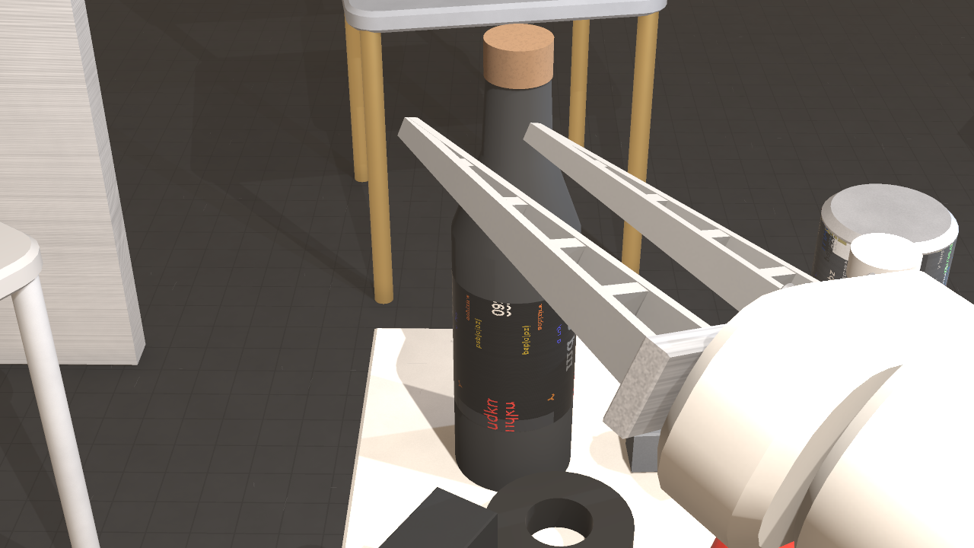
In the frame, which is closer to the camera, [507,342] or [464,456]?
[507,342]

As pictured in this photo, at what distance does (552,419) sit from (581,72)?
1.64m

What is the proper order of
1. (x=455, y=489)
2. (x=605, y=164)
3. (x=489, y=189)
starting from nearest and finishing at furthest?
(x=489, y=189) < (x=605, y=164) < (x=455, y=489)

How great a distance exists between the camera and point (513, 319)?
23.27 inches

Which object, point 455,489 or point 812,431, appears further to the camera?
point 455,489

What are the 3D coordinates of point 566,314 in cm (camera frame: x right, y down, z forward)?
(1.5, 0.8, 24.7)

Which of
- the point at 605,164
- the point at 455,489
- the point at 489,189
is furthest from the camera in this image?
the point at 455,489

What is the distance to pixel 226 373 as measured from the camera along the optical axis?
179.5 centimetres

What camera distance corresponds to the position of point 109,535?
60.28 inches

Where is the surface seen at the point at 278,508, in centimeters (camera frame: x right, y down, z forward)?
(-25.3, 28.4, 156.9)

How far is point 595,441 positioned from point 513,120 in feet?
0.68

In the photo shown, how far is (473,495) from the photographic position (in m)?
0.65

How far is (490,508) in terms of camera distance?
0.61m

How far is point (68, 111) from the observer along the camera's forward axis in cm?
159.3

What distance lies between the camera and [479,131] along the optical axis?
2415 mm

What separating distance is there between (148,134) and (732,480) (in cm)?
230.5

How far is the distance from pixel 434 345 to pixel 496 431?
13.5 cm

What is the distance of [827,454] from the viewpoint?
0.737 feet

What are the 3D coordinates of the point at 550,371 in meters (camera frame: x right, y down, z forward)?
(0.030, 0.046, 0.613)

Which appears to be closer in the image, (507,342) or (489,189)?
(489,189)

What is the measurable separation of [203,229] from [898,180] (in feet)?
3.91

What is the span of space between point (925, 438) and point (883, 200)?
460 millimetres

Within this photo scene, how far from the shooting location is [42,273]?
1.72m
